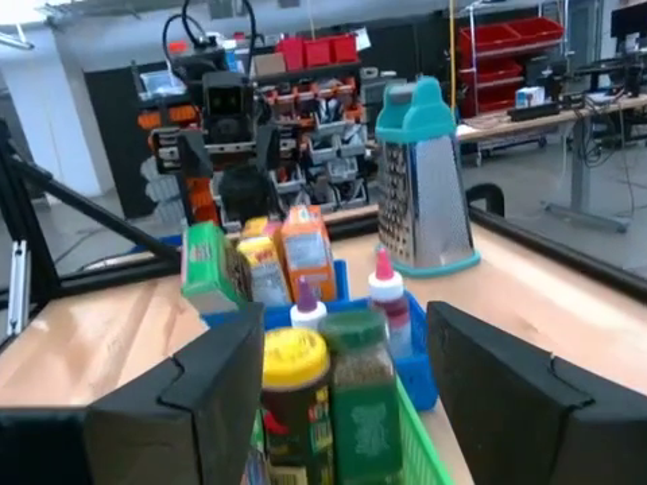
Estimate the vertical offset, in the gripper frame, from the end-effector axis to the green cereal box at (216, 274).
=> 10.9 cm down
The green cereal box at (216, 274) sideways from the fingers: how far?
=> 8.9 cm left
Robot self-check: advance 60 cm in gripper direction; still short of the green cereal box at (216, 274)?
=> no
